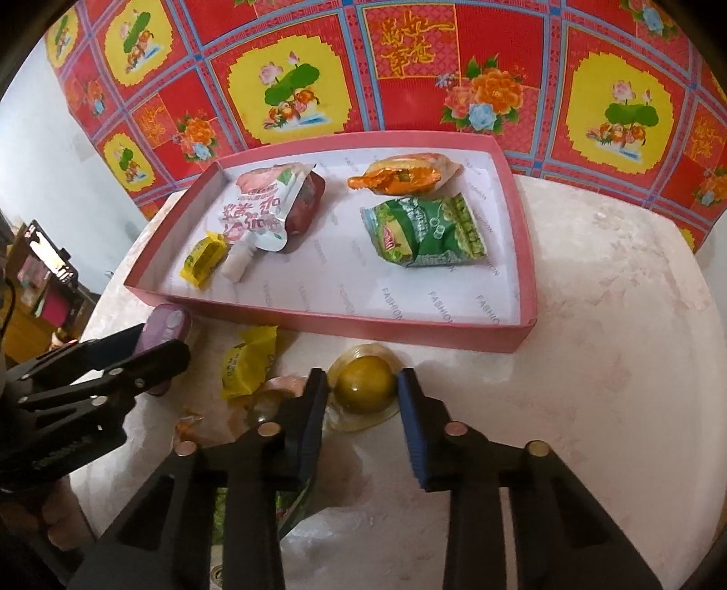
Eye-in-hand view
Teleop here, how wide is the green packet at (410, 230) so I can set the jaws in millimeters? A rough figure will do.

about 37 mm

